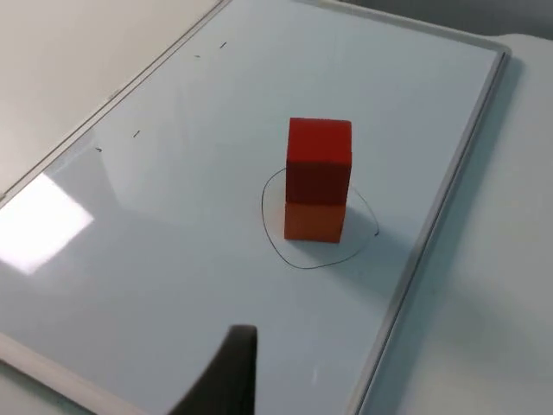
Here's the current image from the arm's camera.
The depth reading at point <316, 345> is 15.9 inches.
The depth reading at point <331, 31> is 26.9 inches.
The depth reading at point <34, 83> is 25.0 inches.
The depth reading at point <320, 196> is 16.3 inches.
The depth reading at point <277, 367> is 15.5 inches.
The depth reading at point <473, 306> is 16.8 inches.
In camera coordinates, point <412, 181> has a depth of 20.1 inches.
